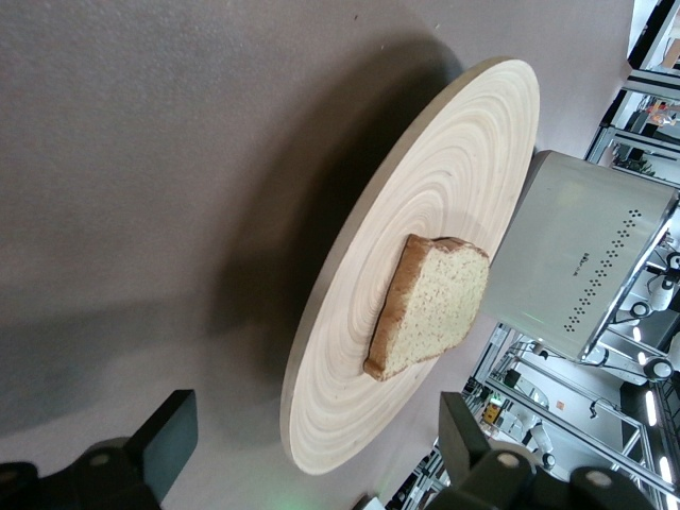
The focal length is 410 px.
the surface at [151, 240] depth from viewpoint (centimeters):
14.0
more distant: the surface at [485, 125] or the surface at [593, 215]:
surface at [593, 215]
depth to the surface at [457, 286] (centimeters):
35.6
distance camera to the surface at [582, 335] (centimeters):
51.3
nearest to cam (the surface at [133, 179]|the surface at [58, 461]):
surface at [133, 179]
